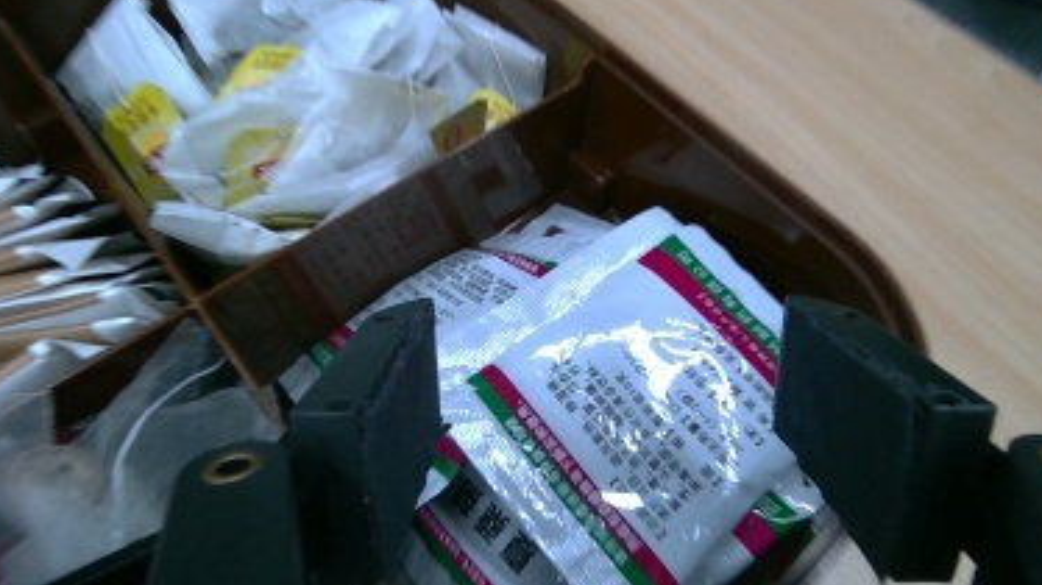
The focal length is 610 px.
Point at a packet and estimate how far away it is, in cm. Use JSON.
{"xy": [608, 374], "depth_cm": 13.2}
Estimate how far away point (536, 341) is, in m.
0.137
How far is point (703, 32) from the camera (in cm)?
27.7
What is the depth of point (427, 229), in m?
0.177
